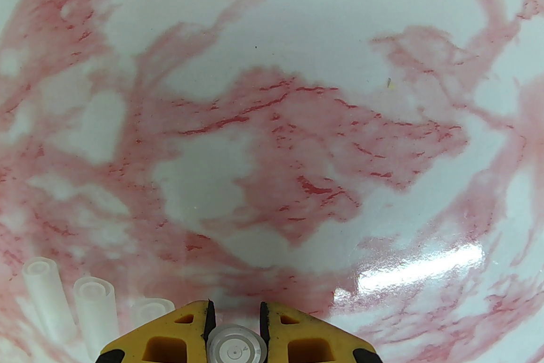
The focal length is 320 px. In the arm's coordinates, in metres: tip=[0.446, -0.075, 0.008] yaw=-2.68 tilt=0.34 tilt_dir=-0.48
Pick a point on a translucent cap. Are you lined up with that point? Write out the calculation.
Translucent cap: pixel (237, 351)
Where the gripper would land: (221, 299)
Gap right in the image: about 0.010 m
Gap up in the image: about 0.004 m
Image right, in the arm's axes = (cos(yaw), sin(yaw)) = (cos(-2.68), sin(-2.68)) = (-0.895, -0.445)
Image up, in the arm's axes = (-sin(yaw), cos(yaw)) = (0.445, -0.895)
Move = gap right * image right + gap up * image up = 0.010 * (-0.895, -0.445) + 0.004 * (0.445, -0.895) = (-0.007, -0.008) m
Target = tip + move = (0.446, -0.075) + (-0.007, -0.008) = (0.439, -0.083) m
Length of the move = sqrt((-0.007)^2 + (-0.008)^2) = 0.011 m
Lined up (within 0.02 m)? 0.011 < 0.02, so yes
